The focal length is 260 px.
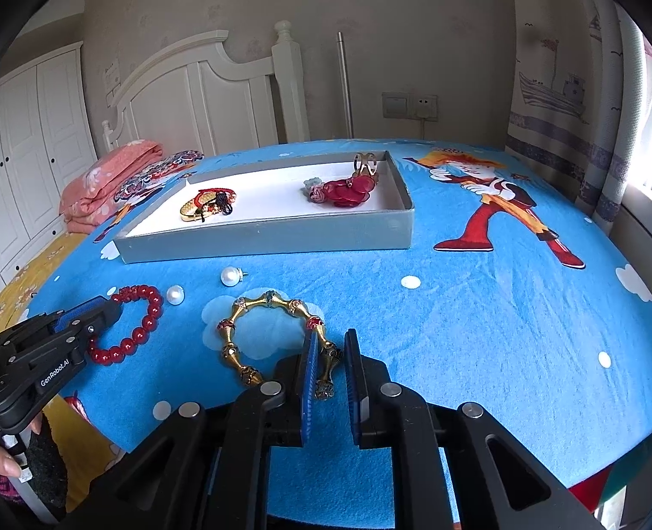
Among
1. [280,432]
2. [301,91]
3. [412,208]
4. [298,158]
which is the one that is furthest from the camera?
[301,91]

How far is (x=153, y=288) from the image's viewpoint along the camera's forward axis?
0.588 ft

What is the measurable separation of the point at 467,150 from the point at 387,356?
19.47 inches

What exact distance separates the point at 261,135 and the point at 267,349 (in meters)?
0.963

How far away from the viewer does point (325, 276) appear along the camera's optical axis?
0.587ft

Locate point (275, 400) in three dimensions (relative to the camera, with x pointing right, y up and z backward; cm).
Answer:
(-1.5, -4.0, -7.0)

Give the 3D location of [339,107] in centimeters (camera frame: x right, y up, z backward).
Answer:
(4.5, 53.8, -78.6)

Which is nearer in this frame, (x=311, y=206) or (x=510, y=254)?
(x=510, y=254)

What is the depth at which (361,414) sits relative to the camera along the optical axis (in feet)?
0.214

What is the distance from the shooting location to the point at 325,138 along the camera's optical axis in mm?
875

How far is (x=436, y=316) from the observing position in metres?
0.140

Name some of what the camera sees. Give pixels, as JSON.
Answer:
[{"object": "gold bracelet", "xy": [269, 333]}]

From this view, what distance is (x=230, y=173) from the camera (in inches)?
13.41

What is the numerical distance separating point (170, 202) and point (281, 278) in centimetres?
24.6

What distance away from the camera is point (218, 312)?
0.163 metres

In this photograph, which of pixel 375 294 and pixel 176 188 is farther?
pixel 176 188

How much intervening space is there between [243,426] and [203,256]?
0.611 feet

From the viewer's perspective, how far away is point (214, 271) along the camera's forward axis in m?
0.199
